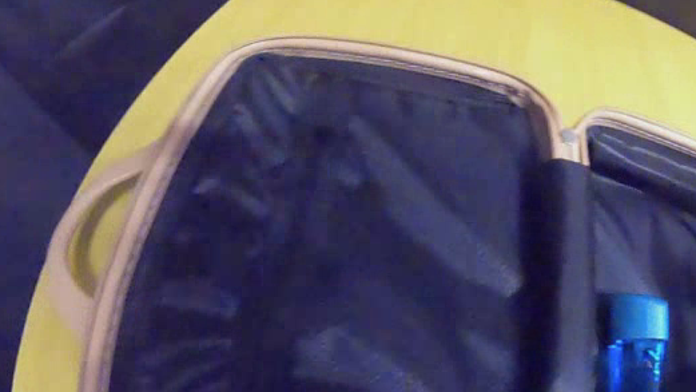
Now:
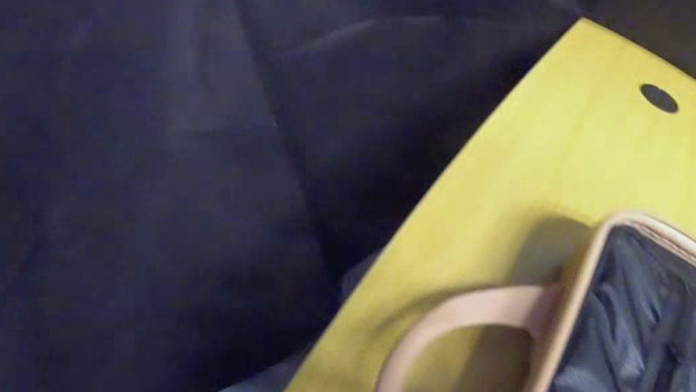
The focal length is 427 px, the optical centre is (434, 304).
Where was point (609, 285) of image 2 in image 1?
[242, 104]
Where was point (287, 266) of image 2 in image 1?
hidden
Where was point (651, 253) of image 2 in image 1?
[290, 65]
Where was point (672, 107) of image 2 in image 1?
out of view
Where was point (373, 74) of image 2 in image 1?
[135, 46]
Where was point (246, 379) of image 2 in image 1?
hidden
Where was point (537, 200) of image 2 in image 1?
hidden
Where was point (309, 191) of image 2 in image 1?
hidden
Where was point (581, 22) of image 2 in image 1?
out of view
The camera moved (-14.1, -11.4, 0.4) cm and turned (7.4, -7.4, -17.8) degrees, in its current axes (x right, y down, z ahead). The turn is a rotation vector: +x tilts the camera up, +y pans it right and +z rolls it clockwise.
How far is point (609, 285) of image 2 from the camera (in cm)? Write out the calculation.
In image 1: (242, 104)
Lens distortion: too large to triangulate
Depth by eye ≈ 22.4 cm
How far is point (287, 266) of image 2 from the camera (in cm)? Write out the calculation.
In image 1: hidden, so can't triangulate
Depth by eye ≈ 57.2 cm
